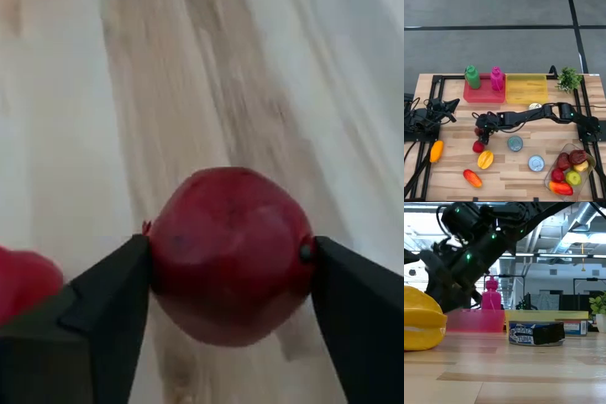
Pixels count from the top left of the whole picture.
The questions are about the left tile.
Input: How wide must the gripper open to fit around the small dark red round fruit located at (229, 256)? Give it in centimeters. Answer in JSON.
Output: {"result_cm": 4.3}
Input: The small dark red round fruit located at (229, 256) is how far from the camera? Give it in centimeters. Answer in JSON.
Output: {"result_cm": 9.2}
